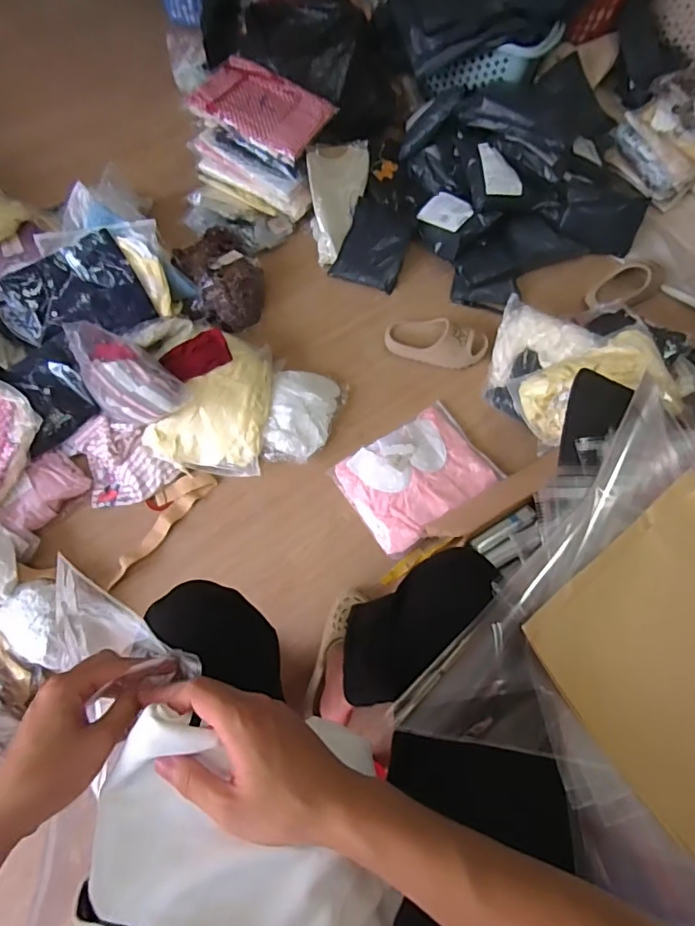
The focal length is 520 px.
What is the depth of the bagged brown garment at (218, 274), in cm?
130.5
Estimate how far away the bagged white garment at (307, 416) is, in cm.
118.4
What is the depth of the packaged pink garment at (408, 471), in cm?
114.8
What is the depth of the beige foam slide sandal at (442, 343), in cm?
126.7
